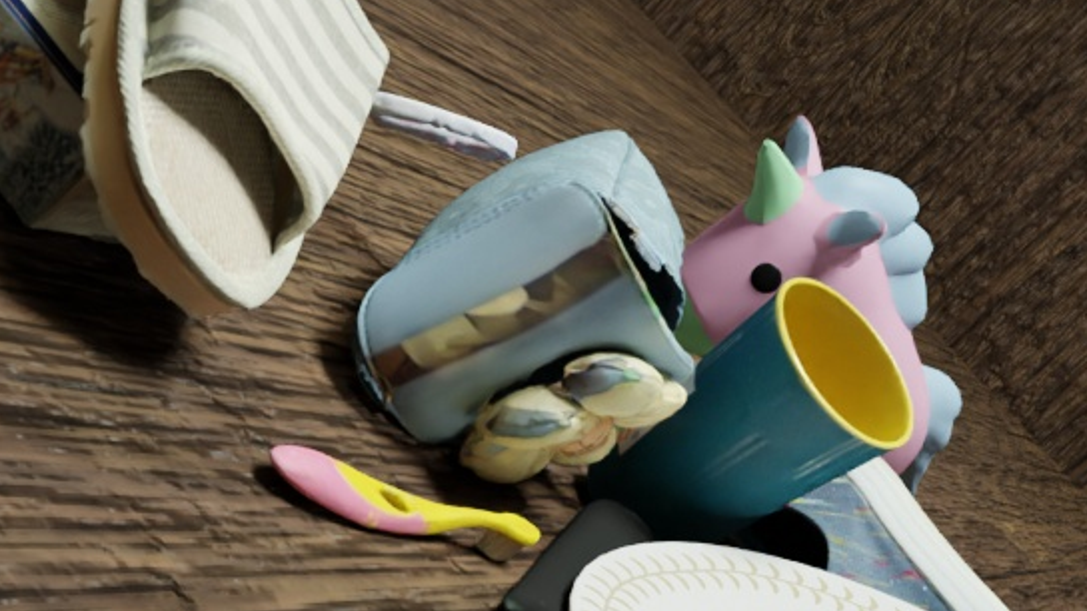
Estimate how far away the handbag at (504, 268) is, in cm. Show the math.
Opposite edges: (355, 317), (685, 246)
Physical size parallel to the image plane ≈ 13.2 cm
Size in pixels = √((685 − 355)² + (317 − 246)²) = 338 px
Focal length ≈ 1830 px
Distance from the camera = focal length × physical size / size in pixels = 1830 × 13.2 / 338 = 71.5 cm
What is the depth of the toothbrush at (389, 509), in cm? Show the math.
Opposite edges: (269, 459), (537, 545)
Physical size parallel to the image plane ≈ 9.0 cm
Size in pixels = √((537 − 269)² + (545 − 459)²) = 281 px
Distance from the camera = focal length × physical size / size in pixels = 1830 × 9.0 / 281 = 58.6 cm
